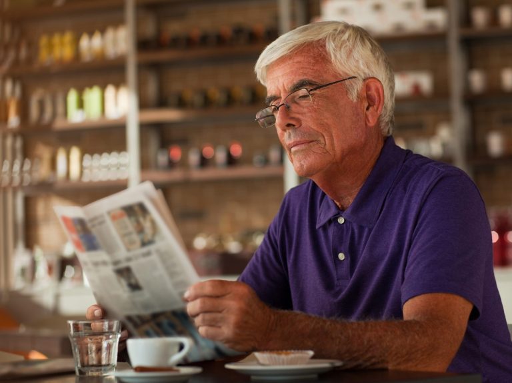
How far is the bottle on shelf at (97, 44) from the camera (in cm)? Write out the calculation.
Edge pixels: (96, 30), (97, 58)
True size ≈ 20.5 cm
Size in the image = √((97 - 96)² + (58 - 30)²) = 28 px
Focal length ≈ 830 px
Depth = focal length · true size / size in the image = 830 · 20.5 / 28 = 607.7 cm
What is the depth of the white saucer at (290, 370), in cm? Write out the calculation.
Edge pixels: (224, 367), (341, 364)
True size ≈ 16.2 cm
Size in the image = √((341 - 224)² + (367 - 364)²) = 117 px
Depth = focal length · true size / size in the image = 830 · 16.2 / 117 = 114.9 cm
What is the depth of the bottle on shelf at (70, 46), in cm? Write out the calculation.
Edge pixels: (70, 30), (68, 61)
True size ≈ 22.8 cm
Size in the image = √((70 - 68)² + (61 - 30)²) = 31 px
Depth = focal length · true size / size in the image = 830 · 22.8 / 31 = 610.5 cm
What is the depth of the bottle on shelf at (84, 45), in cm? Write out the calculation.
Edge pixels: (83, 32), (85, 61)
True size ≈ 20.8 cm
Size in the image = √((85 - 83)² + (61 - 32)²) = 29 px
Depth = focal length · true size / size in the image = 830 · 20.8 / 29 = 595.3 cm
